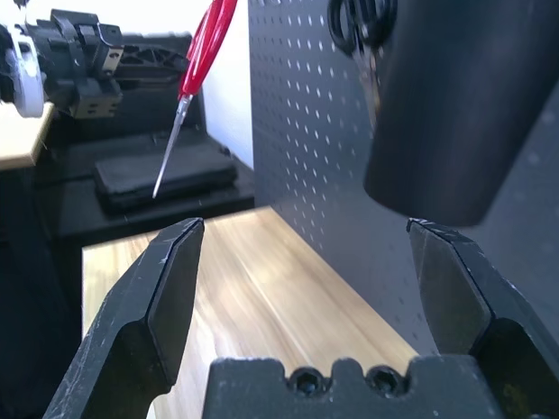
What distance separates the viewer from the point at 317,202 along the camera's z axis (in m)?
0.45

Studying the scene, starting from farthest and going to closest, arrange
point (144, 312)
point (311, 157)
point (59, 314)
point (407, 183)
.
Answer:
point (59, 314) → point (311, 157) → point (407, 183) → point (144, 312)

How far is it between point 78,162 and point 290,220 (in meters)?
0.90

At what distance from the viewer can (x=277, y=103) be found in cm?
50.2

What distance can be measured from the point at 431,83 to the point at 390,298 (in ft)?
0.85

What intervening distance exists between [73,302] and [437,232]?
725mm

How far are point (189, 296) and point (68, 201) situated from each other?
0.90 m

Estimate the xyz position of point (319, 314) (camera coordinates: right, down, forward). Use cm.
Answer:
(4.3, 11.2, 37.8)

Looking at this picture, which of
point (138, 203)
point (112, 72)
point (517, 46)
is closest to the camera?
point (517, 46)

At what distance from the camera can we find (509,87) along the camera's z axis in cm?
13.1

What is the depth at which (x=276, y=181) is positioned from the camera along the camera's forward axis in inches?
21.81

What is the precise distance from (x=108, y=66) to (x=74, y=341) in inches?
23.25

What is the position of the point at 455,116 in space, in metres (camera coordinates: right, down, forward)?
(0.069, -0.036, 0.139)

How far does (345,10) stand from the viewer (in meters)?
0.28

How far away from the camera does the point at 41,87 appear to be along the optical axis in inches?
8.62

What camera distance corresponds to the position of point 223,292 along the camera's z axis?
1.341 feet

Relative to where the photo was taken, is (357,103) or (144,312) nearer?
(144,312)

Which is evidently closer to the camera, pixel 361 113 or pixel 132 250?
pixel 361 113

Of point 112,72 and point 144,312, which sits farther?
point 112,72

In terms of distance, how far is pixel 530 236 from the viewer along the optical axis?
22.0 centimetres

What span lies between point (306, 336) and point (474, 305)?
291 millimetres

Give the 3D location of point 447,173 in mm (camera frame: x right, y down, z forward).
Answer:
(70, -15, 149)

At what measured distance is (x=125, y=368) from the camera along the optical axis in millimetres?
73
